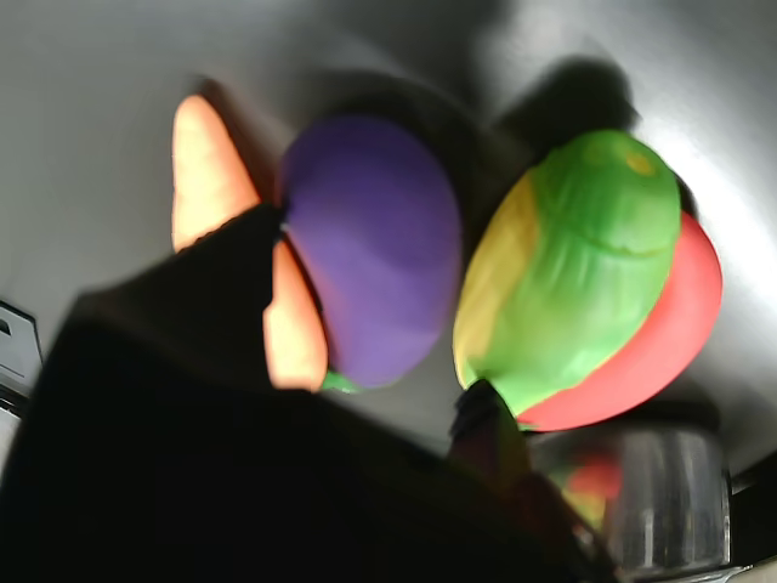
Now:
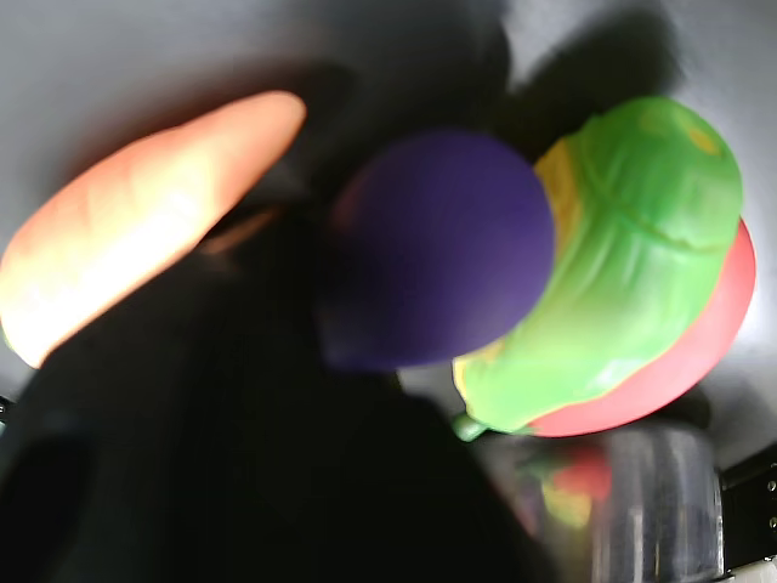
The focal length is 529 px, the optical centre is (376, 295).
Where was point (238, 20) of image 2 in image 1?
[268, 19]
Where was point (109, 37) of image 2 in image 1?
[162, 31]
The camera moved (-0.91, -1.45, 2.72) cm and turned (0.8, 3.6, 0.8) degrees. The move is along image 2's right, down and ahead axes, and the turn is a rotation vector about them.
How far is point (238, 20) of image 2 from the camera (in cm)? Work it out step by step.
Same point in image 1: (268, 19)
Lens distortion: too large to triangulate
Depth ~ 10.2 cm
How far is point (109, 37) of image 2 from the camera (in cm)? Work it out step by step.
Same point in image 1: (162, 31)
Lens distortion: too large to triangulate
Depth ~ 10.4 cm
